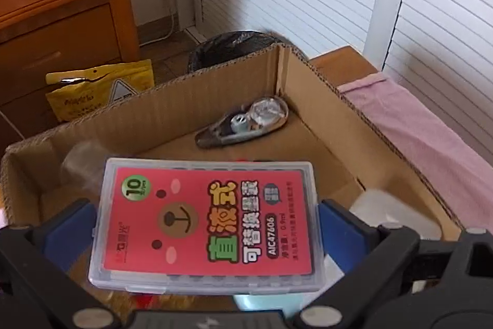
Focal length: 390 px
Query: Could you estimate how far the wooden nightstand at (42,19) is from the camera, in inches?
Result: About 28.2 inches from the camera.
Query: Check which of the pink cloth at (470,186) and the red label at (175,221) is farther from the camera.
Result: The pink cloth is farther.
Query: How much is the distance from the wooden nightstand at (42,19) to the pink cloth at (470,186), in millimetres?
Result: Roughly 755 millimetres in a straight line.
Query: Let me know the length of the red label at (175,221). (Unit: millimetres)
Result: Looks like 73 millimetres.
